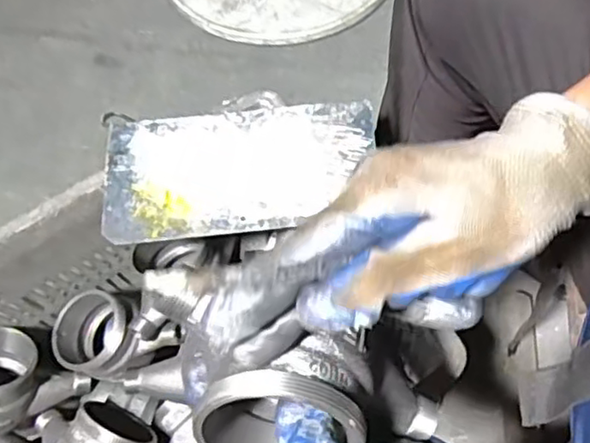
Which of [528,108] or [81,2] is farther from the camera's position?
[81,2]

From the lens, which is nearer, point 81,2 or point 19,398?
point 19,398

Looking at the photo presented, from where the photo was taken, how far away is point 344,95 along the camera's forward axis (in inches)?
36.38

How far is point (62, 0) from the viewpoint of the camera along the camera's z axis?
1.052 metres

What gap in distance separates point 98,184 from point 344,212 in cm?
40.1

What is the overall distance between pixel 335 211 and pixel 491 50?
263 mm

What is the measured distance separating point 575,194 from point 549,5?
9.02 inches

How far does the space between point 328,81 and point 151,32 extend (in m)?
0.272

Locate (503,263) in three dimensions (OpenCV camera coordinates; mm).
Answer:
(79, 16, 237)

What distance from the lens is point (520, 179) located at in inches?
9.26

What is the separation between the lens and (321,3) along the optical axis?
95.0cm

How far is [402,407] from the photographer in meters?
0.343

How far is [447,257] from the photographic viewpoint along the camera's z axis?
23.3 centimetres

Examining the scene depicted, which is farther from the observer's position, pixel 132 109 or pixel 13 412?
pixel 132 109

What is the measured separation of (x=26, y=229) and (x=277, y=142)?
0.738 feet

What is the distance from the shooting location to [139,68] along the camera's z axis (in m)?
0.954

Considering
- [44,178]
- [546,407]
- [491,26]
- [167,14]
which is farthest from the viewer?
[167,14]

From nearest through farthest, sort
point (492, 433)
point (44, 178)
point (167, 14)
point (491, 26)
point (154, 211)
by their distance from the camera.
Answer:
point (491, 26) → point (154, 211) → point (492, 433) → point (44, 178) → point (167, 14)

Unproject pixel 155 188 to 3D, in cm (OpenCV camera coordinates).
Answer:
(-11.9, -2.9, 57.9)

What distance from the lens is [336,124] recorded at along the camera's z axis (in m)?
0.585

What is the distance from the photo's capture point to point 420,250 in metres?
0.234

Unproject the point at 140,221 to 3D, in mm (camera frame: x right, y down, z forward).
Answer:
(-129, 0, 568)

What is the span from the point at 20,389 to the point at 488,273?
54.7 centimetres
